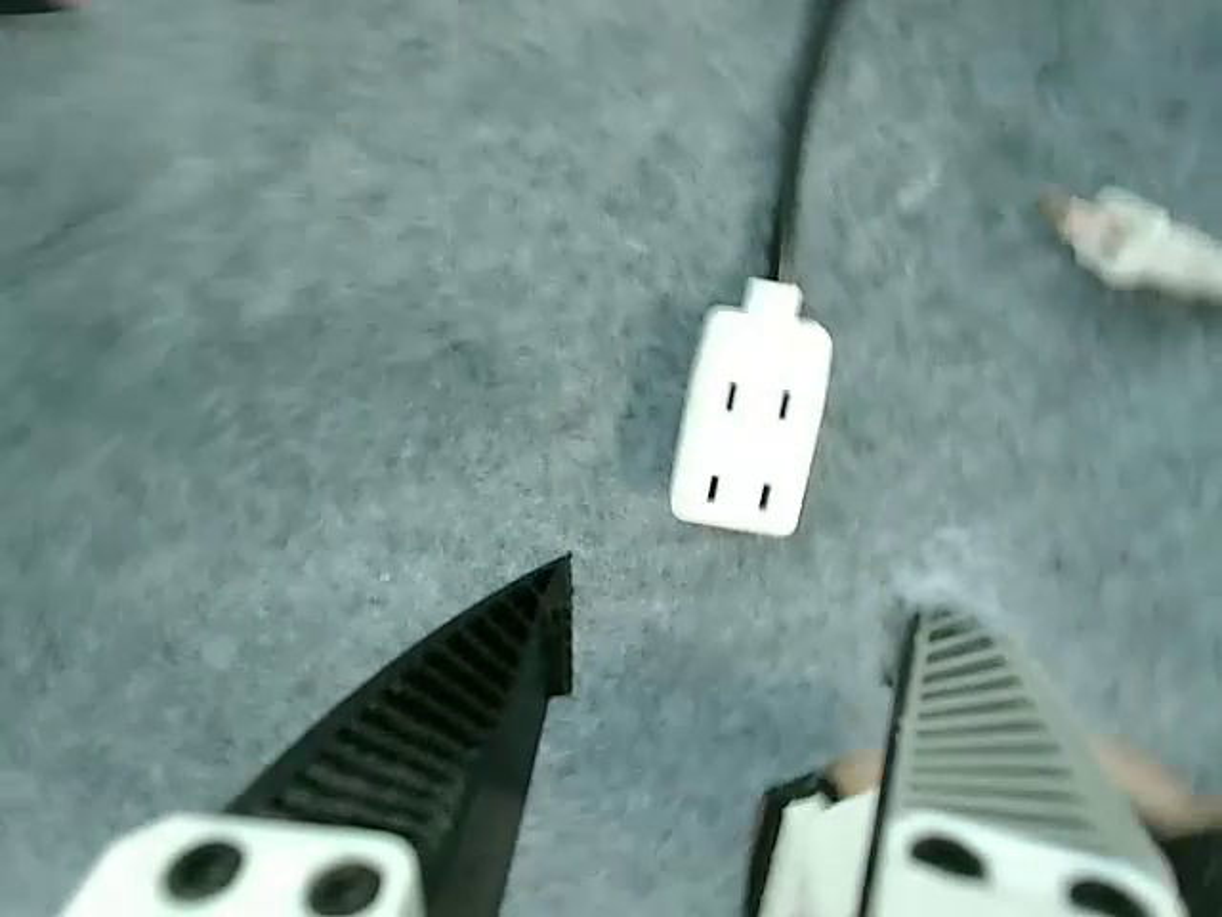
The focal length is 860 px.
From the camera's view, which side of the white outlet socket should I push, right or left, to slide it toward the plug?
Answer:
left
Trimming a strip off just one side edge, which side, right or left, would you crop to cut out the white outlet socket but keep the plug?
Answer:
left
If the photo is rotated 90 degrees clockwise, which ends up farther left: the plug or the white outlet socket?
Answer:
the white outlet socket
